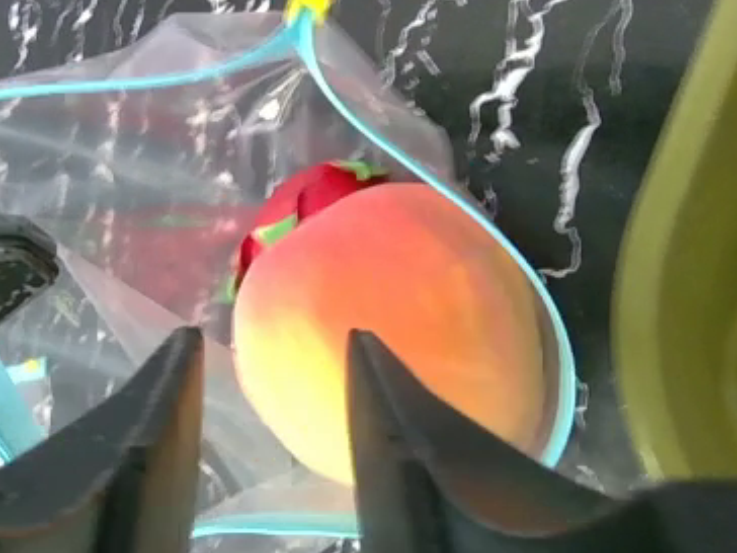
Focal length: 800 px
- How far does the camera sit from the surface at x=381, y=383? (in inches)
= 4.4
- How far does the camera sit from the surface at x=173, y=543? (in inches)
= 3.8
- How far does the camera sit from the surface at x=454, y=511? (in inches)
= 2.7
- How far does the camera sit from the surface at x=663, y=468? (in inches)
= 6.7
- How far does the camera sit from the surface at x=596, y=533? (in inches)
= 1.6
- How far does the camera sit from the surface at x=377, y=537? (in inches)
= 4.0
